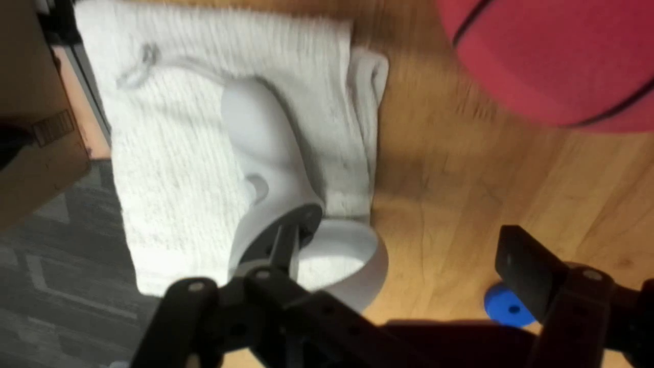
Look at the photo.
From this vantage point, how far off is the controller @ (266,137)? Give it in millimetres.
205 millimetres.
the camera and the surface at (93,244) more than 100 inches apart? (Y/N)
N.
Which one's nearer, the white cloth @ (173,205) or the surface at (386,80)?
The surface at (386,80).
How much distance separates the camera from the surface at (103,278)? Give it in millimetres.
1700 millimetres.
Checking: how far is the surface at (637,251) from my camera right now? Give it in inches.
9.2 inches.
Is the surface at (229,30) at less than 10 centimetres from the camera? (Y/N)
N.
